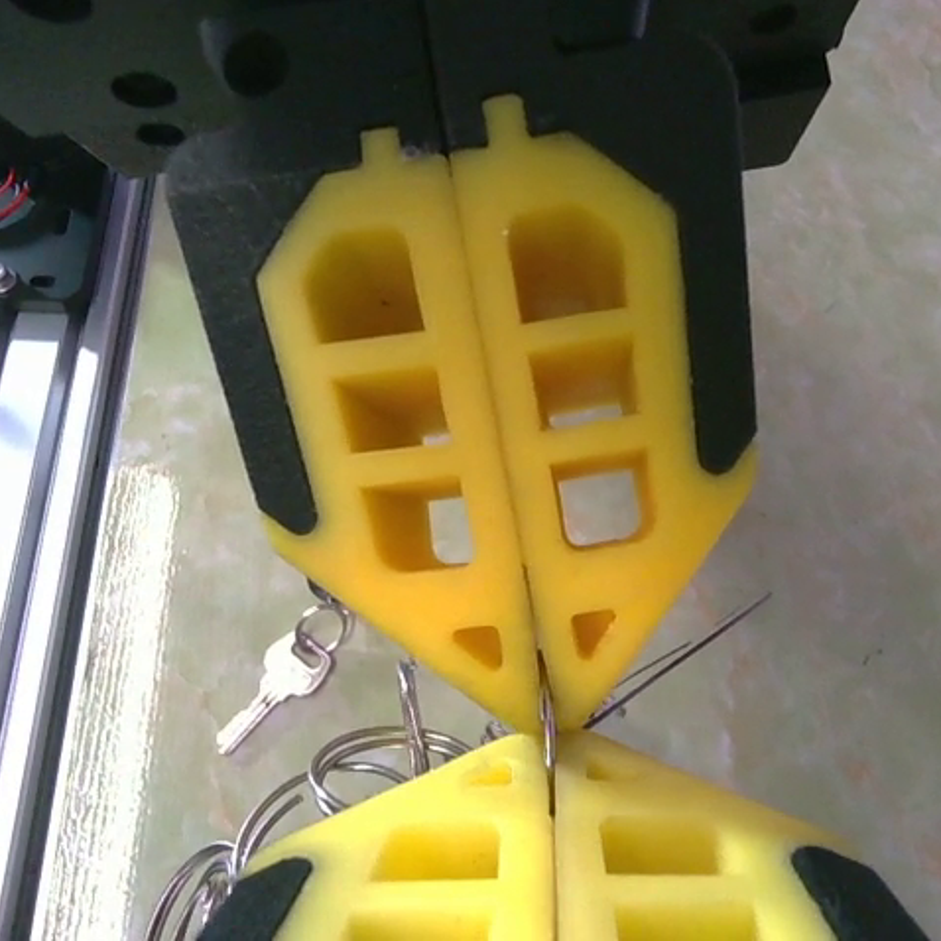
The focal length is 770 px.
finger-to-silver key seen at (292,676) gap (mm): 240
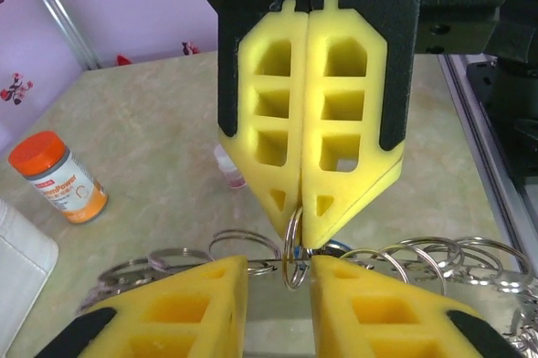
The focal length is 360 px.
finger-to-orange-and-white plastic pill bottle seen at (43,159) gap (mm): 365
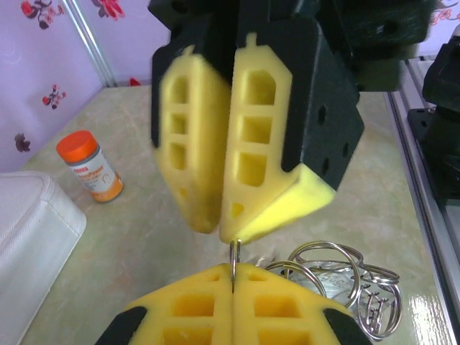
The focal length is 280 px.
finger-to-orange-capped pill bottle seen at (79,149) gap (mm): 361
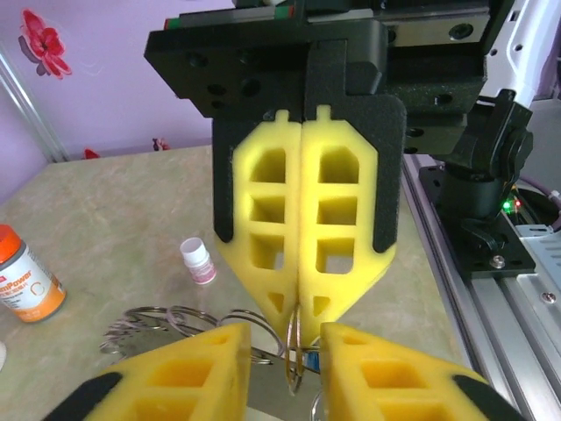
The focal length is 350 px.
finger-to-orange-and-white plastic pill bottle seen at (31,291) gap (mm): 390
